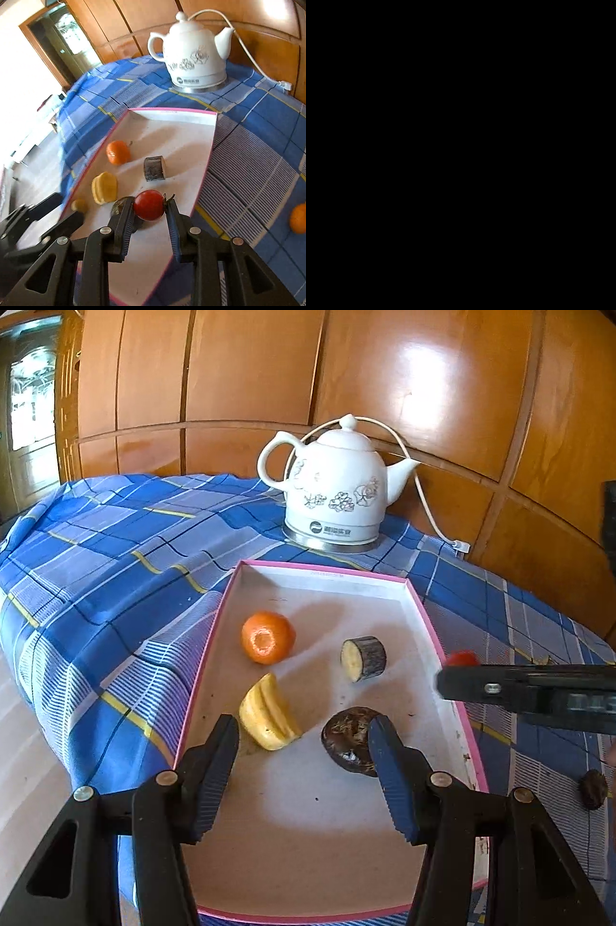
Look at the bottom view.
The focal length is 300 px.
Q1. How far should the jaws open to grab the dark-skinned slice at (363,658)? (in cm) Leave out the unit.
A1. 3.7

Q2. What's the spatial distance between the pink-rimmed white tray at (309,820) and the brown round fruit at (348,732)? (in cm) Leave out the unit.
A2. 6.0

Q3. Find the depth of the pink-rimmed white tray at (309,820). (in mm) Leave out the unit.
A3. 154

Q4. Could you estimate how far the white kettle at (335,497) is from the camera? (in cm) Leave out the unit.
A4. 35.0

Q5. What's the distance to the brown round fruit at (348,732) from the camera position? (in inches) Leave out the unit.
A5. 6.8

